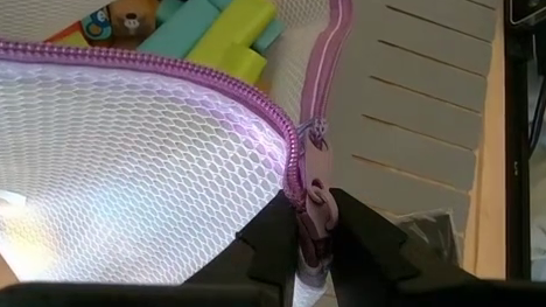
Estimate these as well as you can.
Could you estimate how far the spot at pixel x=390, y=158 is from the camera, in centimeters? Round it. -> Around 29 centimeters.
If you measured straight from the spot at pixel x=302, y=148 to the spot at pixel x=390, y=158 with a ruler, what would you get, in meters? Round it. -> Somewhere around 0.20 meters.
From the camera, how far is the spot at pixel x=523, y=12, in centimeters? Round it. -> Its depth is about 31 centimeters.
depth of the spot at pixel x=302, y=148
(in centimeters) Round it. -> 10 centimeters or so.
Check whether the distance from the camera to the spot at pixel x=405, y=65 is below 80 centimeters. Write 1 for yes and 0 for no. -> 1
